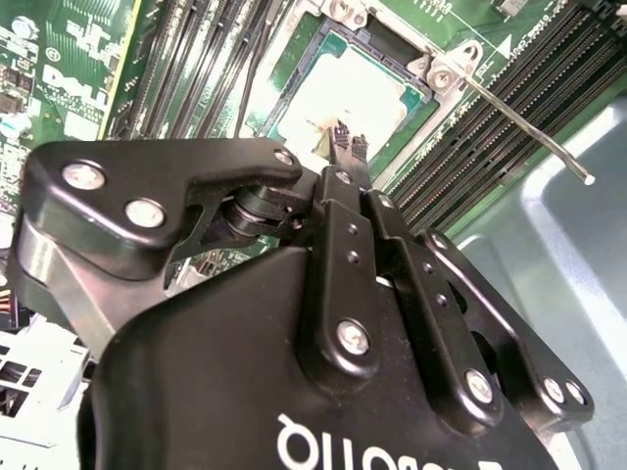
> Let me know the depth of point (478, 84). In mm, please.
The camera is separated from point (478, 84) by 141 mm.
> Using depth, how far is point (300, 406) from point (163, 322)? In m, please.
Point (163, 322) lies at a distance from point (300, 406) of about 0.025 m.
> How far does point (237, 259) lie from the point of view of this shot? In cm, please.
The depth of point (237, 259) is 22.5 cm.
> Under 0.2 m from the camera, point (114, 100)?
yes
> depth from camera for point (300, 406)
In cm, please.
Point (300, 406) is at a depth of 6.1 cm.
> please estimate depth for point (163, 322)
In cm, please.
The distance between the lens and point (163, 322) is 6.1 cm.
